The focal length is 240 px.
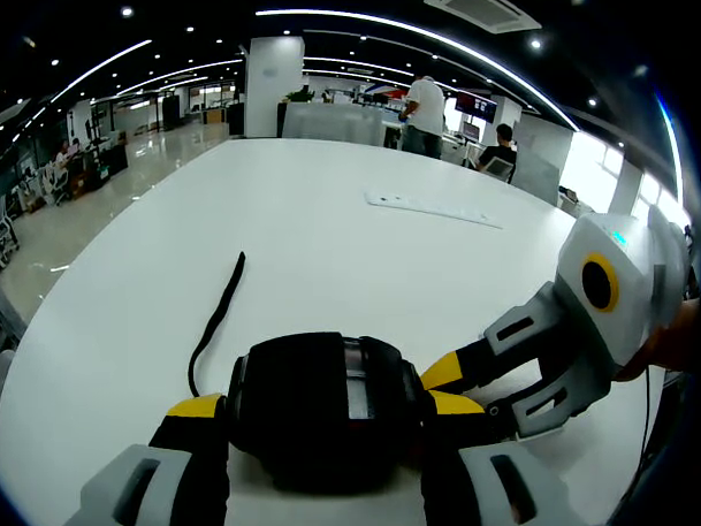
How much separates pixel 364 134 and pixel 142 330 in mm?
1152

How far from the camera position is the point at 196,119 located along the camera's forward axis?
4.40 m

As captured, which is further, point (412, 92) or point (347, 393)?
point (412, 92)

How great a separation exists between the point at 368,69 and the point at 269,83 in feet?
8.96

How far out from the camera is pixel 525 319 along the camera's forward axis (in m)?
0.13

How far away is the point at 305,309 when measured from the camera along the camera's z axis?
20.4 centimetres

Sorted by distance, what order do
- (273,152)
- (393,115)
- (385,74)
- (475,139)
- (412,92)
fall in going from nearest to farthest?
(273,152)
(412,92)
(393,115)
(475,139)
(385,74)

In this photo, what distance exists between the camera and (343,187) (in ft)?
1.47

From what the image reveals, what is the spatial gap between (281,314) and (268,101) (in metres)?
5.54

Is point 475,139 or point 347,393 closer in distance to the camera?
point 347,393

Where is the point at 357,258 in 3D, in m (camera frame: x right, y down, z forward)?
(0.008, -0.005, 0.273)

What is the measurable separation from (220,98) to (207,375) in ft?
22.14

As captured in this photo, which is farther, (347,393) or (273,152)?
(273,152)

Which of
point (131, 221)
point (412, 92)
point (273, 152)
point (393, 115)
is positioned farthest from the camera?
point (393, 115)

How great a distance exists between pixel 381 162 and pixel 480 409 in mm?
686

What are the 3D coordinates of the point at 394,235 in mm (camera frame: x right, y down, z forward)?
(60, -38, 329)

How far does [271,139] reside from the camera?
0.79 metres

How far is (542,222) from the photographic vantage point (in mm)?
606

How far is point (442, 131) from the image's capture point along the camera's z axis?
2.88 meters

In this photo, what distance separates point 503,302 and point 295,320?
0.791ft

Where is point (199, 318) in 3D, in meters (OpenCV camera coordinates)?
(-0.127, 0.045, 0.174)

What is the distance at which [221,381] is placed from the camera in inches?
5.39

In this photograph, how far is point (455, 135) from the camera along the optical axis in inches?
157.02
